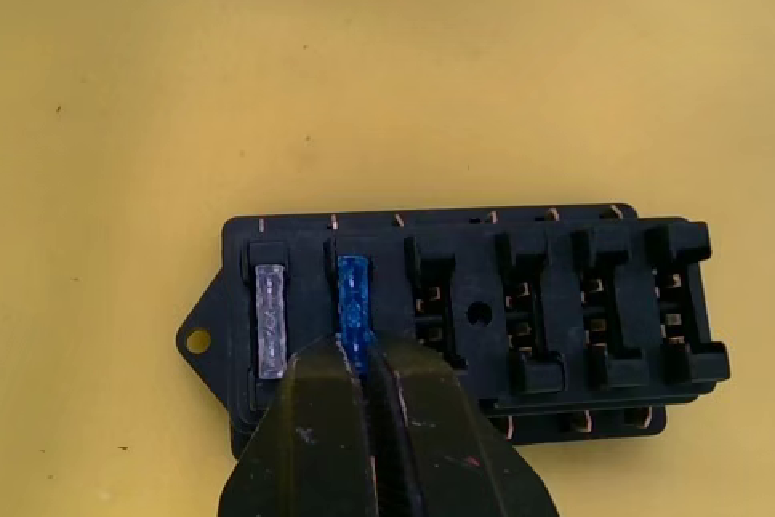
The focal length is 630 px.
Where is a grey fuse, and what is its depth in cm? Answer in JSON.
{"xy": [271, 322], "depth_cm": 10.9}
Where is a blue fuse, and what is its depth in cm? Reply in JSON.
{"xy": [353, 301], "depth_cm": 11.0}
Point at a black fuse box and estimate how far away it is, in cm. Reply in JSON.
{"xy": [477, 325], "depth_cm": 11.6}
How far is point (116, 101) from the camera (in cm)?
14.0
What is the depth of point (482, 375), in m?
0.114
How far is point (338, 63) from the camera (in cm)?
14.9
